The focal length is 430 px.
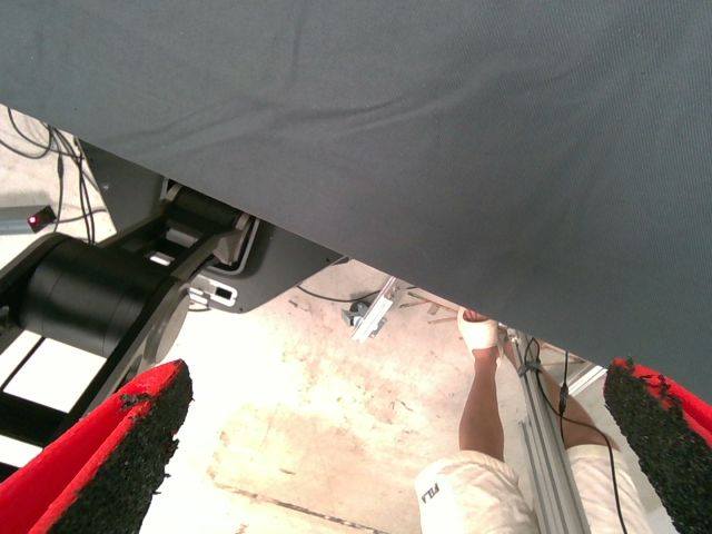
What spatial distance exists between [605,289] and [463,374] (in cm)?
143.5

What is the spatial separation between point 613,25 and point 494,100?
56mm

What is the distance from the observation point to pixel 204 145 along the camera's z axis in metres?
0.233

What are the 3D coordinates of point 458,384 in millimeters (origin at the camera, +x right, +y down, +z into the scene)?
(368, 475, 1639)

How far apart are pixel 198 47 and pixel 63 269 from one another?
401 millimetres

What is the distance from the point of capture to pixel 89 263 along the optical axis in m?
0.500

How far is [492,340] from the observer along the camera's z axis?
128.6 centimetres

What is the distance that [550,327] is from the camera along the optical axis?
0.276 meters

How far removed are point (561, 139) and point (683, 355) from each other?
17.6cm

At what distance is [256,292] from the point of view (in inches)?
40.39

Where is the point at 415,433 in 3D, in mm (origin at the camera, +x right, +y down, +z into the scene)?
(220, 723, 1785)

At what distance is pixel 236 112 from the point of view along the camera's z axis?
221 millimetres

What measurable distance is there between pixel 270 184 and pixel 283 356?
56.42 inches

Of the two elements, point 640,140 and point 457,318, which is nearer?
point 640,140

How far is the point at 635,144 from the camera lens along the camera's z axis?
20.8 centimetres

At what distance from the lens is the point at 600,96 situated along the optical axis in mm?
199

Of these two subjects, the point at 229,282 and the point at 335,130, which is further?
the point at 229,282

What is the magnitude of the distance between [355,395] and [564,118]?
160.2 cm

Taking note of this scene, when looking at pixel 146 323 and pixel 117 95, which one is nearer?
pixel 117 95

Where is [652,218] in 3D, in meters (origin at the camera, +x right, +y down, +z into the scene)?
(0.156, -0.023, 0.228)

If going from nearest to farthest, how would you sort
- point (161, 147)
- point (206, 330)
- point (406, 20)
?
point (406, 20), point (161, 147), point (206, 330)

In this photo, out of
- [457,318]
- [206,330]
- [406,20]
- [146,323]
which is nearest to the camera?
[406,20]

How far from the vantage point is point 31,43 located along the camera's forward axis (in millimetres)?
212
